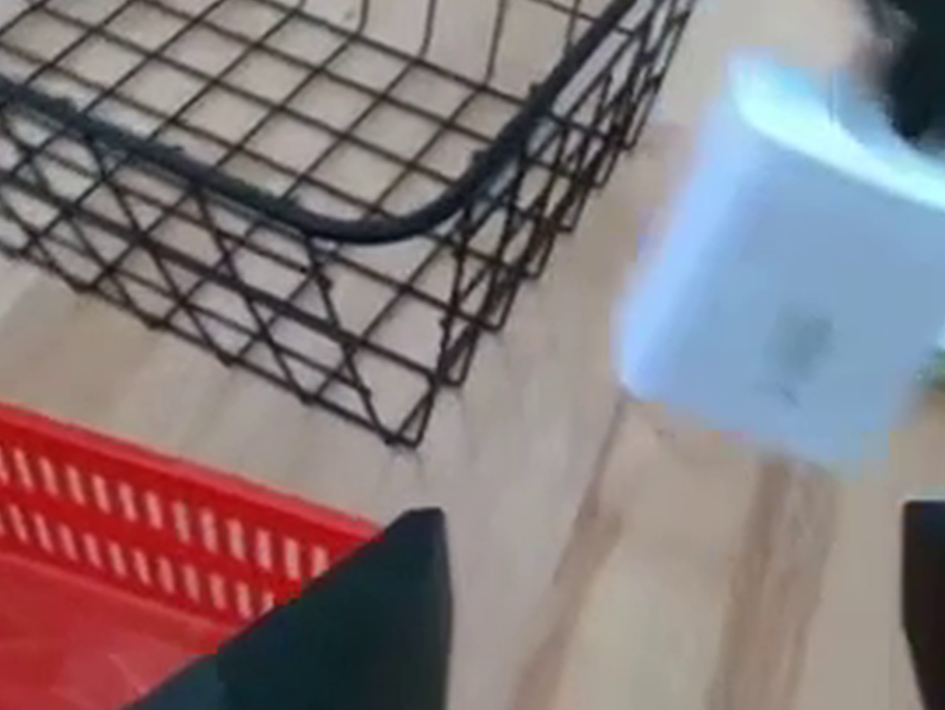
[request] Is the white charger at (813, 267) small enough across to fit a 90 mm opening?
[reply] yep
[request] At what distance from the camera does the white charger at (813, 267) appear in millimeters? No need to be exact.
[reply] roughly 147 mm
